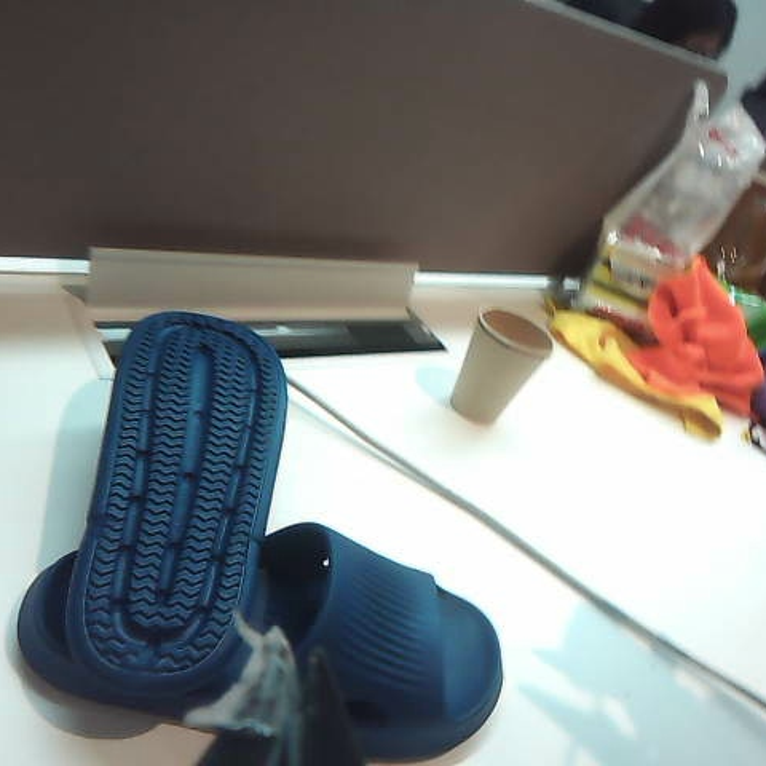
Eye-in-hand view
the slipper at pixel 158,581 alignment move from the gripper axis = left: 10.1 cm, then down: 19.4 cm
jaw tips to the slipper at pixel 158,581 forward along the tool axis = 21.6 cm
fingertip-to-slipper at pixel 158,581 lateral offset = left: 10.1 cm
